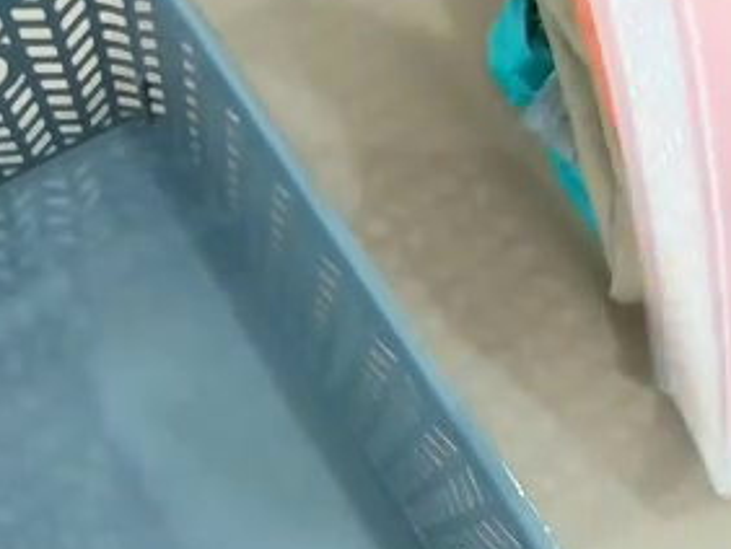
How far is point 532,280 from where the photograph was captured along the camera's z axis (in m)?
0.434

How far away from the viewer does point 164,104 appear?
0.414m

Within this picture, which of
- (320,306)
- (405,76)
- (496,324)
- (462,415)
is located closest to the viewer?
(462,415)

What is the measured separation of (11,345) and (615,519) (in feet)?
0.918

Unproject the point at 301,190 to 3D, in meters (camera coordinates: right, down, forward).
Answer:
(-0.020, -0.028, 0.306)

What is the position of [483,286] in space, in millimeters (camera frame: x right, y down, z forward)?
(54, 5, 431)

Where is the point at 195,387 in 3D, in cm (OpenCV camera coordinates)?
(-7.3, 4.9, 40.3)

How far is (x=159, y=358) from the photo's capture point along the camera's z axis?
0.405 m

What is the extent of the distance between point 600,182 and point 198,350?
190mm

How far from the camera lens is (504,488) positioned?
10.87 inches

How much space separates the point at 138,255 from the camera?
419 mm

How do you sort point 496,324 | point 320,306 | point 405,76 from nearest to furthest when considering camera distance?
point 320,306
point 496,324
point 405,76

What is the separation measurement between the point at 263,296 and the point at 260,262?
0.069ft

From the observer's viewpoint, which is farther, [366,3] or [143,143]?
[366,3]

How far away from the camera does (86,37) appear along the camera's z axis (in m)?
0.374

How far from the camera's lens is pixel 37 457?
385 mm

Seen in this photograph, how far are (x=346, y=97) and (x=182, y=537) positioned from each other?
0.732 feet

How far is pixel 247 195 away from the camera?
371 mm

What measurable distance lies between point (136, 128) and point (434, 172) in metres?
0.144

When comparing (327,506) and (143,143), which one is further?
(143,143)

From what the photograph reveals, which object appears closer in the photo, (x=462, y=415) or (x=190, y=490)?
(x=462, y=415)

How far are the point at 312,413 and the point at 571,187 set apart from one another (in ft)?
0.536

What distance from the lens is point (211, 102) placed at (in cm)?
35.0
